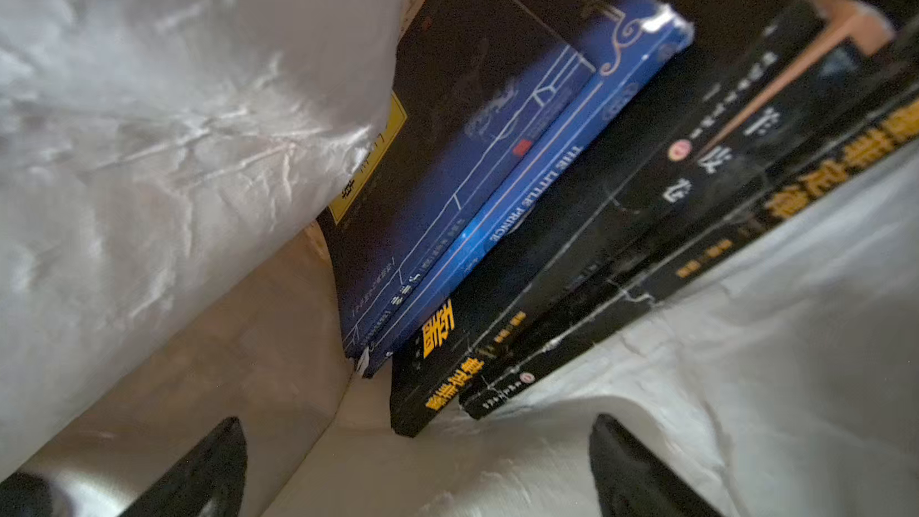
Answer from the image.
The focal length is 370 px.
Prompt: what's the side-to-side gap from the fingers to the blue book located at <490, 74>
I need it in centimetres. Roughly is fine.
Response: 3 to the right

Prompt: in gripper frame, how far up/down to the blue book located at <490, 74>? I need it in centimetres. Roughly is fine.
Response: 7 up

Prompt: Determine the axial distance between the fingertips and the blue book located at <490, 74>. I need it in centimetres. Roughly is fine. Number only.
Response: 12

